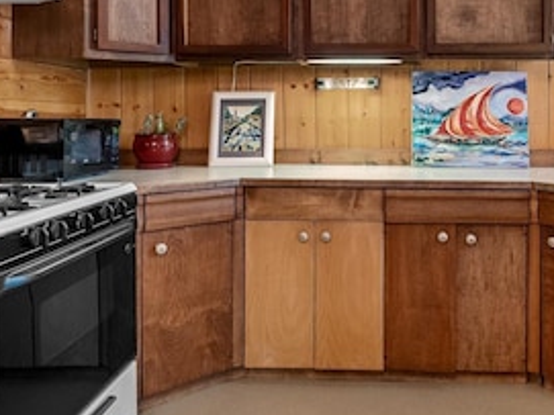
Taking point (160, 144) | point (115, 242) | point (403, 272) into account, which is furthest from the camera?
point (160, 144)

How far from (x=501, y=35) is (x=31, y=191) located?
200 cm

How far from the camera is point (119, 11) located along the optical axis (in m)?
2.71

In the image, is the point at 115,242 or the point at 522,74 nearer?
the point at 115,242

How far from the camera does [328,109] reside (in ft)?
10.3

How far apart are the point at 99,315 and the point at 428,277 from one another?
127 cm

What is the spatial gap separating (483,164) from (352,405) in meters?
1.31

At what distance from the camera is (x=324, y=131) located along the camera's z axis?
3172mm

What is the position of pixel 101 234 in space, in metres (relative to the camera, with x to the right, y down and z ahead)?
(-0.54, 0.07, 2.09)

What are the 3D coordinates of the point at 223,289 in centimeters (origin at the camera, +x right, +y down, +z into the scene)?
(-21, 33, 272)

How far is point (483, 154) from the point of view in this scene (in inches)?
118

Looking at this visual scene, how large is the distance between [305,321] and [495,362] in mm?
812

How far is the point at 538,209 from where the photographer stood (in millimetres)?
2451

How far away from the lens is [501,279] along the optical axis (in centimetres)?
252

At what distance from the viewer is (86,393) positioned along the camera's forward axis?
2067 mm

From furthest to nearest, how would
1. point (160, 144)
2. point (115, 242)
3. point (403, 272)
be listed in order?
point (160, 144)
point (403, 272)
point (115, 242)

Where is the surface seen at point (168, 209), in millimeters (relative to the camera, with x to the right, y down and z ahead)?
(-411, -5, 2537)

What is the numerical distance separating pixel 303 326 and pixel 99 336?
2.97 ft

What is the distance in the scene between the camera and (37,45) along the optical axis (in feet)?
8.72

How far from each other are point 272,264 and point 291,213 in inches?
9.1

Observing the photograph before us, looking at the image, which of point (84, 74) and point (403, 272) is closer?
point (403, 272)

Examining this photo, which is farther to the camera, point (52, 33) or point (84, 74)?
point (84, 74)

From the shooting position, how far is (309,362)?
2.75m
